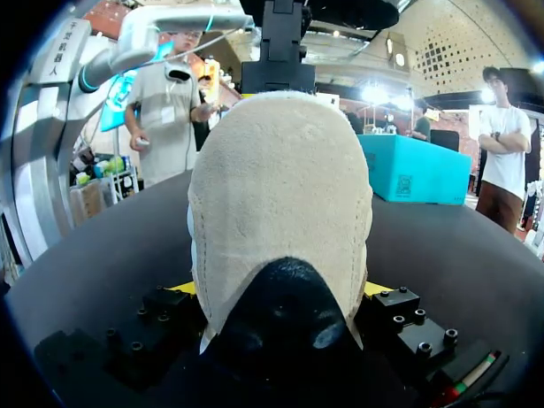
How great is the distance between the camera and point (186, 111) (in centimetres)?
88.8

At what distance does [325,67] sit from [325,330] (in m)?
6.63

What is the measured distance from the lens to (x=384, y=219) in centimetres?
25.4

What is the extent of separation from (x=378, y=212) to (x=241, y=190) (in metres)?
0.29

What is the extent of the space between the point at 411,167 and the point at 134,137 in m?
0.99

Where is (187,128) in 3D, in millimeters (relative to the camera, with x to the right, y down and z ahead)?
(-481, -430, 925)

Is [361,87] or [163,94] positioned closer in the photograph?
[163,94]

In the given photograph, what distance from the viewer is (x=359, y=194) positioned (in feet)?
0.21

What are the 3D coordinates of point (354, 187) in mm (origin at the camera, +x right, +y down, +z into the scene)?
(30, -6, 64)

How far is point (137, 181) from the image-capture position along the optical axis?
1.81 metres

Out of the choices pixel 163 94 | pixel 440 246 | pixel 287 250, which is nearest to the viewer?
pixel 287 250

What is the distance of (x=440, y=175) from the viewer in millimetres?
296

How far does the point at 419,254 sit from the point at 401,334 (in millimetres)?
170

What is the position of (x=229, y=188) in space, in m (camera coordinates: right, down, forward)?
(-0.014, -0.005, 0.062)

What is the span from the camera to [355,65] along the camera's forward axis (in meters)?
4.23

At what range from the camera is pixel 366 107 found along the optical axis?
4.57m

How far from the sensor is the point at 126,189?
161.7 cm

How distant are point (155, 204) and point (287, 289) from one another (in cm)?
38.0

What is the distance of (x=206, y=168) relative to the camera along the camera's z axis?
64 millimetres

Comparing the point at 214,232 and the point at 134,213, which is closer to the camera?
the point at 214,232

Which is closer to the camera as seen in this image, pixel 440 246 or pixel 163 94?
pixel 440 246

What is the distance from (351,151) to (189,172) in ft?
2.47

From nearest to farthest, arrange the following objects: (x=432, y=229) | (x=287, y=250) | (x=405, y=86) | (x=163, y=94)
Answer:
(x=287, y=250), (x=432, y=229), (x=163, y=94), (x=405, y=86)
